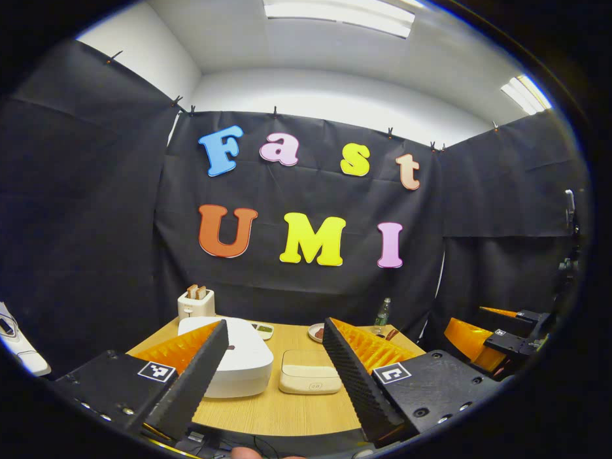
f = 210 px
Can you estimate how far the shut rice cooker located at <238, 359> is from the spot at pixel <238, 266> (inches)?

~26.9 inches

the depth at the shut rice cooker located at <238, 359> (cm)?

~32.9 centimeters

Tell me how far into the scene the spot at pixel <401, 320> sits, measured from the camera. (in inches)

~38.4 inches

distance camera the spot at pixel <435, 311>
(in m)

~0.929 meters

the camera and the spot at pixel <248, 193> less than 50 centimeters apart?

no

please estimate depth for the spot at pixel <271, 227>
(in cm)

~102.4 centimeters

